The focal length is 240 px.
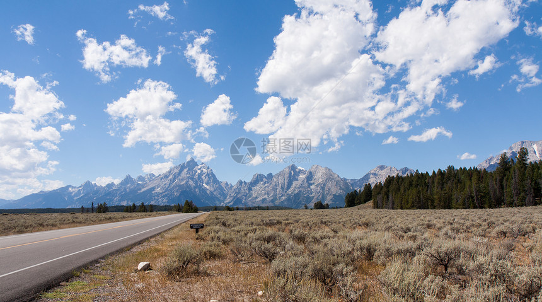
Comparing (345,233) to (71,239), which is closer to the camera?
(345,233)

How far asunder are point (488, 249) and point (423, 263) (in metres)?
2.44

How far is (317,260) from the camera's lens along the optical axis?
19.4ft

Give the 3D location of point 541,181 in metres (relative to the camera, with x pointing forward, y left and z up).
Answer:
(59.16, -67.06, -7.67)

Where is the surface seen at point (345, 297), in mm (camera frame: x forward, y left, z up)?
(4496, -1398, -2771)

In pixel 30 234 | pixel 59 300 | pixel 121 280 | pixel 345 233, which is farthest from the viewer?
pixel 30 234

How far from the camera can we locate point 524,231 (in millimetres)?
12023

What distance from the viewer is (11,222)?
26.1 m

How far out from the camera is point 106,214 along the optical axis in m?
56.8

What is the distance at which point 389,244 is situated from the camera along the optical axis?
7754 millimetres

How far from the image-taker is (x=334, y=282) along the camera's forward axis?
537 cm

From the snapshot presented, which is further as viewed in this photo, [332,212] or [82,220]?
[332,212]

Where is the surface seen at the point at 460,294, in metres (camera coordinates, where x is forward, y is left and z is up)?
(3.93, -3.12, -2.36)

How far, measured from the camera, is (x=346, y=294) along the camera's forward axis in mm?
4594

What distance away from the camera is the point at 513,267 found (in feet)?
16.6

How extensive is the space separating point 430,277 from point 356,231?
24.2 ft

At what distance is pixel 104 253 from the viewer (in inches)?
412

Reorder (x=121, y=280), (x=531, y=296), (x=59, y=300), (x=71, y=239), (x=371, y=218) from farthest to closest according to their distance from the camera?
(x=371, y=218), (x=71, y=239), (x=121, y=280), (x=59, y=300), (x=531, y=296)

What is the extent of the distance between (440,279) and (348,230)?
36.5 ft

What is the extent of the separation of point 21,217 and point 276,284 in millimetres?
59984

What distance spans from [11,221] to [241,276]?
123ft

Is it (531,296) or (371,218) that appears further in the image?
(371,218)

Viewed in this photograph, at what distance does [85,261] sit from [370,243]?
10.3 meters
